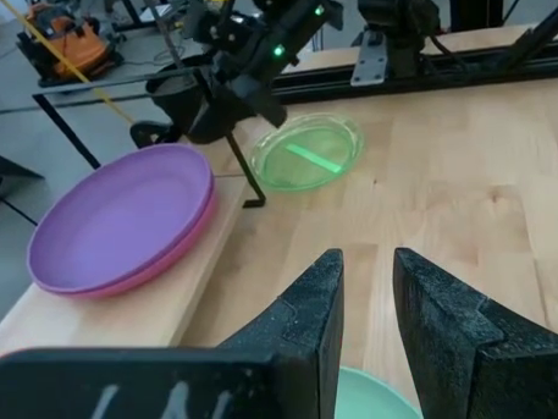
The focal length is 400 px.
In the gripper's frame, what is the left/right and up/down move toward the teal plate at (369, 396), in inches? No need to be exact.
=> 1 to the right; 6 down
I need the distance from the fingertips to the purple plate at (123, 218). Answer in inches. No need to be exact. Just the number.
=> 15
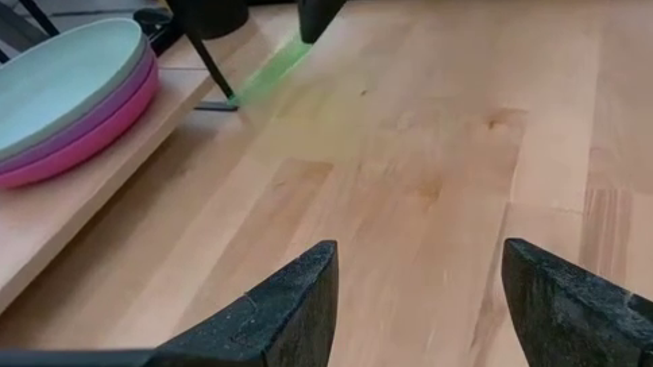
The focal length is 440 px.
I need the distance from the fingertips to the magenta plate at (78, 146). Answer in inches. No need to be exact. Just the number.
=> 13
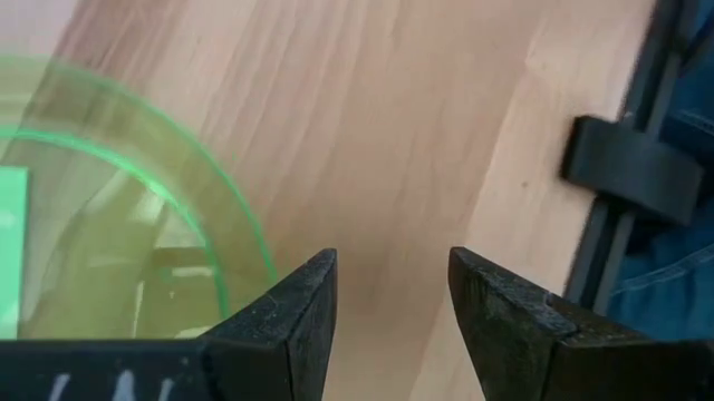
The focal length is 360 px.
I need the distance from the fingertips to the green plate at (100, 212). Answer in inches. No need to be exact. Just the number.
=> 3
